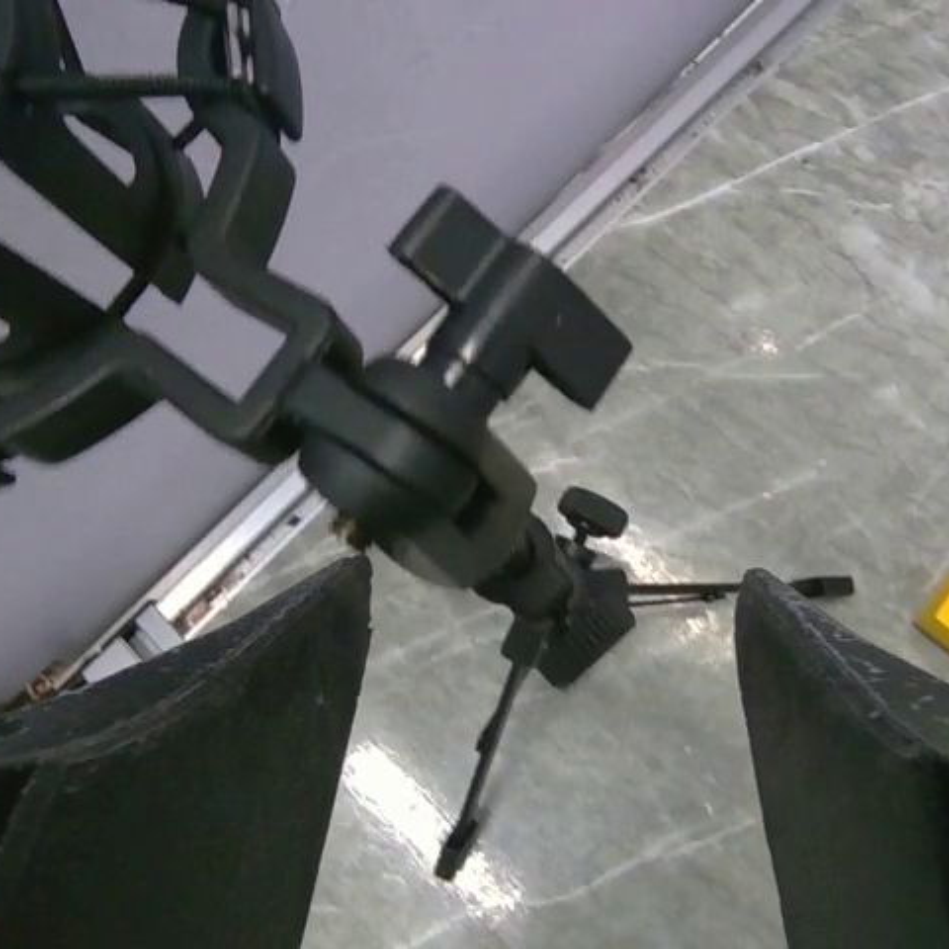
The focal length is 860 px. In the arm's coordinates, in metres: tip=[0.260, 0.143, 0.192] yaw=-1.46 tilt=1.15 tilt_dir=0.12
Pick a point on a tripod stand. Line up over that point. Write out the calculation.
Tripod stand: pixel (609, 594)
Spot straight below the gripper: (583, 649)
Offset right in the image ≈ 0.010 m
Offset up in the image ≈ 0.011 m
Image right, in the arm's axes = (cos(yaw), sin(yaw)) = (cos(-1.46), sin(-1.46)) = (0.111, -0.994)
Image up, in the arm's axes = (-sin(yaw), cos(yaw)) = (0.994, 0.111)
Move = offset right × image right + offset up × image up = 0.010 × (0.111, -0.994) + 0.011 × (0.994, 0.111) = (0.012, -0.009) m
Goal = tip + move = (0.260, 0.143) + (0.012, -0.009) = (0.272, 0.134) m
Length of the move = √(0.012² + (-0.009)²) = 0.015 m
Lined up before the move (within 0.02 m)? 0.015 < 0.02, so yes
